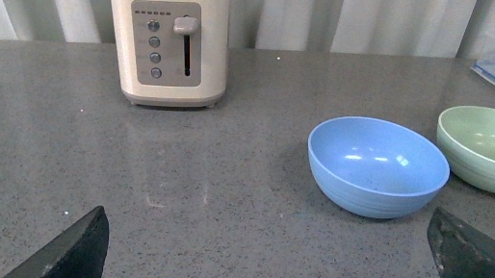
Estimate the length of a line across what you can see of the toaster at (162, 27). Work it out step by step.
True size ≈ 14.1 cm
Edges: (115, 26), (228, 30)
Size in pixels = √((228 - 115)² + (30 - 26)²) = 113 px
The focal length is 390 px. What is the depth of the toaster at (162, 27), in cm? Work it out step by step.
Distance from the camera = focal length × true size / size in pixels = 390 × 14.1 / 113 = 48.7 cm
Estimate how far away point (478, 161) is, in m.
0.378
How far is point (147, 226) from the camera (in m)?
0.353
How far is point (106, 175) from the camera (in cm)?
41.6
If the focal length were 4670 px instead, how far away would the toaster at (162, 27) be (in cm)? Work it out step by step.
Distance from the camera = focal length × true size / size in pixels = 4670 × 14.1 / 113 = 582.7 cm
